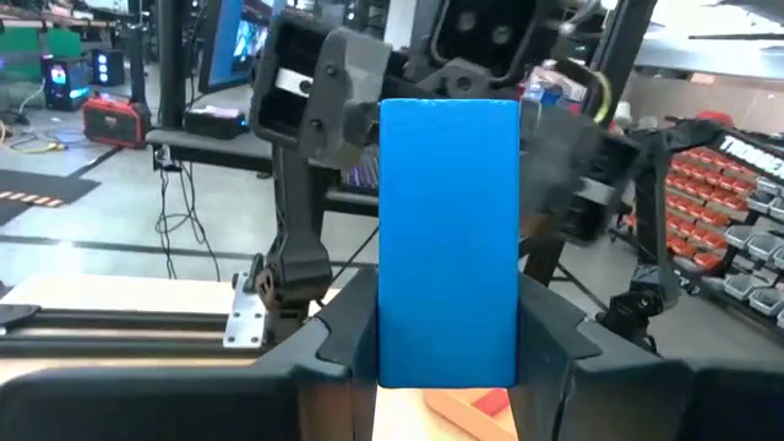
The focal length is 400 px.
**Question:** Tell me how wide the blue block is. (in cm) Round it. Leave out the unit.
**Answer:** 3

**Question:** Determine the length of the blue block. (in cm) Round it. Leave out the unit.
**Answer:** 6

